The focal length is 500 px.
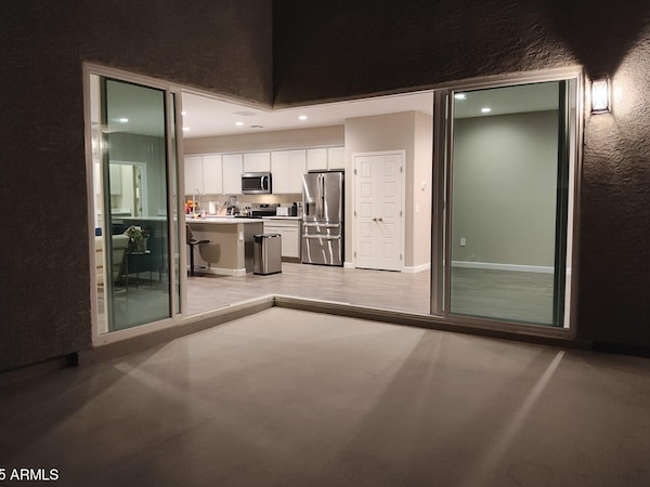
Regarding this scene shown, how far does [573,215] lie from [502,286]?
868 mm

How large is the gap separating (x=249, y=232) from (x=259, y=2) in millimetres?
3774

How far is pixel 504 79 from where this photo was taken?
430 cm

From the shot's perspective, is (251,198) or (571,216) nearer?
(571,216)

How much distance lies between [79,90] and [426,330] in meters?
3.56

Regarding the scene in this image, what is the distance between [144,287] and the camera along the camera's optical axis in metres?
4.30

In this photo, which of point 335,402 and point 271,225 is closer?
point 335,402

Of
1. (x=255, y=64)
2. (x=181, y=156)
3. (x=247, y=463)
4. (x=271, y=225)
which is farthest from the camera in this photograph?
(x=271, y=225)

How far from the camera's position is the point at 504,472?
88.2 inches

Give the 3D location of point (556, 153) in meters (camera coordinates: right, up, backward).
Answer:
(1.95, 0.76, -4.21)

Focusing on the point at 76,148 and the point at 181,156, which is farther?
the point at 181,156

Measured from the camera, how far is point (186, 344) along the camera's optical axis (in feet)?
14.0

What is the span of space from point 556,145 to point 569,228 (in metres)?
0.71

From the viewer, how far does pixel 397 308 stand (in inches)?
209

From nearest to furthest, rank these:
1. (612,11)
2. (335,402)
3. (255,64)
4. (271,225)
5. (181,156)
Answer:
(335,402) → (612,11) → (181,156) → (255,64) → (271,225)

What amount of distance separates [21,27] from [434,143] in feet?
11.1

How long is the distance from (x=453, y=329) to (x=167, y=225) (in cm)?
279

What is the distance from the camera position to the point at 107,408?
9.58 feet

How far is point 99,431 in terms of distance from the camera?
262cm

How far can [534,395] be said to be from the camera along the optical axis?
315cm

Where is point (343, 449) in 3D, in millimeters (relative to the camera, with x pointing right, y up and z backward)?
(92, -1006, -2435)

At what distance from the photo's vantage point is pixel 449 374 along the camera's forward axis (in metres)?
3.52

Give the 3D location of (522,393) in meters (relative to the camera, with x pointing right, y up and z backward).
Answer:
(1.26, -0.95, -3.18)
